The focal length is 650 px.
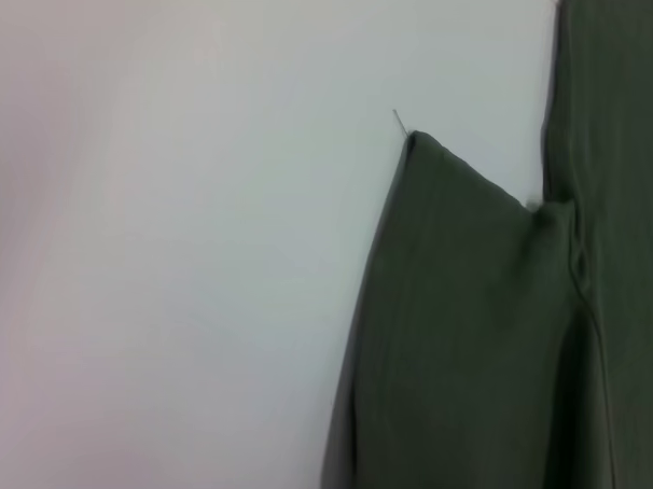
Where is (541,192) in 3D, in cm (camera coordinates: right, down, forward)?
(9.9, -2.4, 30.4)

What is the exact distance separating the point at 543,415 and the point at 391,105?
0.13 m

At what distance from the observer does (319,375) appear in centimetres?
19.5

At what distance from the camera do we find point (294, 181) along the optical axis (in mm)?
210

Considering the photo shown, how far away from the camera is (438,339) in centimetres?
23.0

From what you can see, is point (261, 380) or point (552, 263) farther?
point (552, 263)

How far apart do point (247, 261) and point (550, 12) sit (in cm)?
26.0

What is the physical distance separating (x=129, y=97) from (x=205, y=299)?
2.33 inches

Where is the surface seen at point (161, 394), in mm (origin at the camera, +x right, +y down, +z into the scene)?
(-41, 37, 163)

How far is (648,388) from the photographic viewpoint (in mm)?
308

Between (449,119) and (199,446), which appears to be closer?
(199,446)

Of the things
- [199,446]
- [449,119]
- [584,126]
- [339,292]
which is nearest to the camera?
[199,446]

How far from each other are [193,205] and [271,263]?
1.14 inches

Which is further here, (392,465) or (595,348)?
(595,348)

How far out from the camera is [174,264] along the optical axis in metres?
0.17

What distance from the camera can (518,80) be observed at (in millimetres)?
319

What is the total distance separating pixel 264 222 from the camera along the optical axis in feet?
0.65

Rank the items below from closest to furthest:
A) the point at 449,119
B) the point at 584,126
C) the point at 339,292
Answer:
1. the point at 339,292
2. the point at 449,119
3. the point at 584,126

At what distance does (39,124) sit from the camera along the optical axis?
162 millimetres

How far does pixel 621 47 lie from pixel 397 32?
0.21 meters

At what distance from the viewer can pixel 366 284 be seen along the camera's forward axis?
21.8cm

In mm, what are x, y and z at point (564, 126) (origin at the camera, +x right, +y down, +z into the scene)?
(118, -59, 331)

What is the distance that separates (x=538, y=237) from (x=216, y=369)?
0.17m
